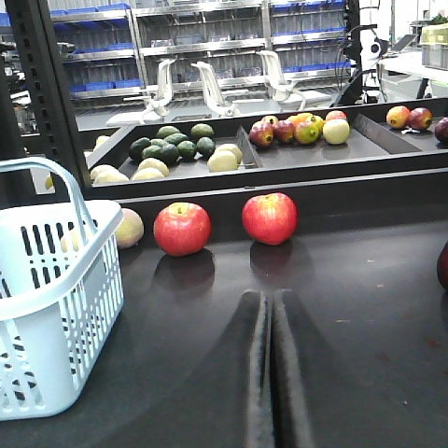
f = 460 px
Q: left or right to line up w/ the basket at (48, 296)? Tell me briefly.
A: Left!
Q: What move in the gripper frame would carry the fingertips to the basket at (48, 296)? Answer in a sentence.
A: Move 19.2cm left, 14.9cm down and 26.1cm forward.
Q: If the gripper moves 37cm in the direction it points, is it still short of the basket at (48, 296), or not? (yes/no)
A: No.
